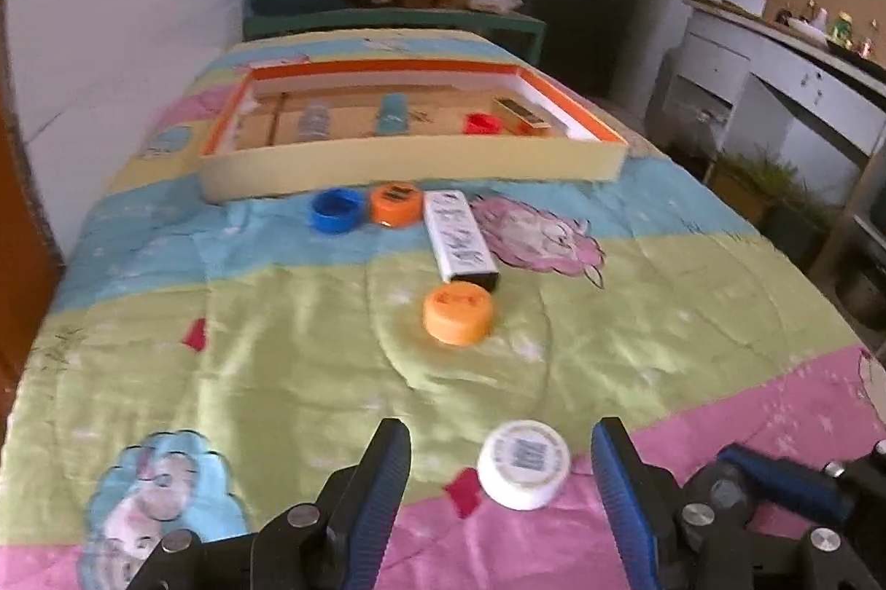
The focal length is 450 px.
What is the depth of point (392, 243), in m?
0.229
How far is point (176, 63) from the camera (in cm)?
36.9
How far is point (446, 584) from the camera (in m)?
0.116
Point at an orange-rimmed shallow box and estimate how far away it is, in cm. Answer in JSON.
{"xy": [280, 124], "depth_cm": 31.1}
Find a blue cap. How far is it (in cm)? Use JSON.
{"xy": [336, 209], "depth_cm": 24.0}
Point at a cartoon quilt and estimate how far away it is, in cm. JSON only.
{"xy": [219, 357], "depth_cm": 15.6}
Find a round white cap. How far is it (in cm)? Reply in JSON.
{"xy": [523, 465], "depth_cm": 13.8}
